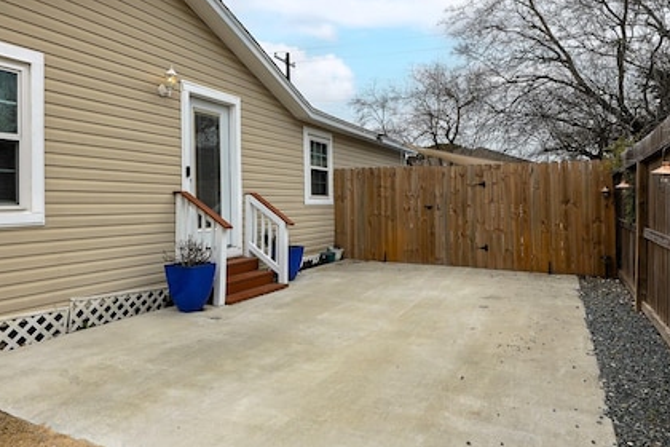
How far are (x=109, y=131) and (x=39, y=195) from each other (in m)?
1.08

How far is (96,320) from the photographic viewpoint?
4899 millimetres

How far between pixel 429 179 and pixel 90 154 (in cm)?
588

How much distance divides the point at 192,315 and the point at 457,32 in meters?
12.2

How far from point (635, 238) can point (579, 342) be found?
1.93 meters

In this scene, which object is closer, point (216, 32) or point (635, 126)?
point (216, 32)

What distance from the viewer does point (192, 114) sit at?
6.29 m

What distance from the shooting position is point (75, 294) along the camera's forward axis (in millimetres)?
4718

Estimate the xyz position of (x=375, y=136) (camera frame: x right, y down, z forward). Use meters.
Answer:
(0.96, -2.08, 11.38)

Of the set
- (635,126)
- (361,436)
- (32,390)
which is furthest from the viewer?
(635,126)

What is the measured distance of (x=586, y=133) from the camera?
1398cm

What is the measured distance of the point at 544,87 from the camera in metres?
13.8

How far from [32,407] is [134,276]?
254cm

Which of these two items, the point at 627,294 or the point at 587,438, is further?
the point at 627,294

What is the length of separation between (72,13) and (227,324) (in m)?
3.49

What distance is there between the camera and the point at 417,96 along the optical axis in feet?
80.1

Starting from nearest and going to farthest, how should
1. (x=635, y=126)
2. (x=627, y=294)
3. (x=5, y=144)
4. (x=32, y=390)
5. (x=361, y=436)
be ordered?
(x=361, y=436) → (x=32, y=390) → (x=5, y=144) → (x=627, y=294) → (x=635, y=126)

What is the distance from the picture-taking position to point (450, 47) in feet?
47.8

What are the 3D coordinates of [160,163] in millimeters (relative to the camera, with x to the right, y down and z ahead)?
(-2114, -728, 5719)

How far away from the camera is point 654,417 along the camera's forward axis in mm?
2829

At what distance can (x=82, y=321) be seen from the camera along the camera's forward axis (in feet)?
15.6

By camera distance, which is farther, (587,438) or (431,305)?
(431,305)

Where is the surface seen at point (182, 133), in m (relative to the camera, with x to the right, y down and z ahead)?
(-1.93, -1.14, 5.98)
